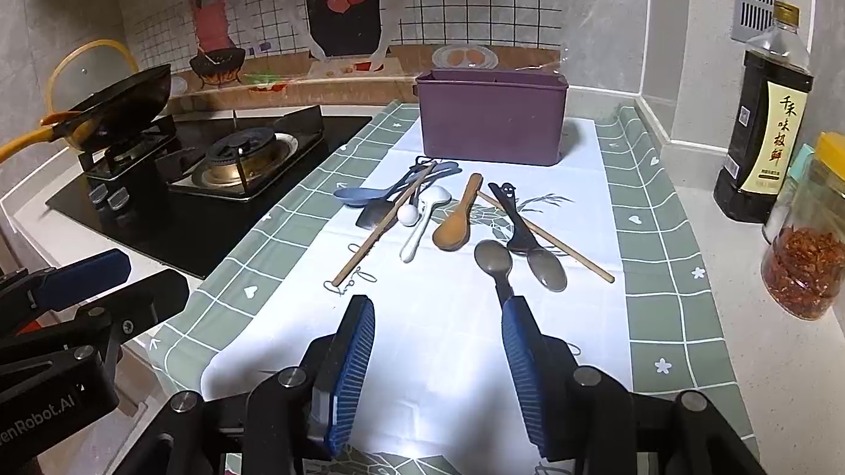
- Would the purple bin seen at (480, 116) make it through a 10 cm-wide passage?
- no
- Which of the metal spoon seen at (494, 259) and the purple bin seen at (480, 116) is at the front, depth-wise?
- the metal spoon
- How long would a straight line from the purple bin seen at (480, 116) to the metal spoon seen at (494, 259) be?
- ~20.1 cm
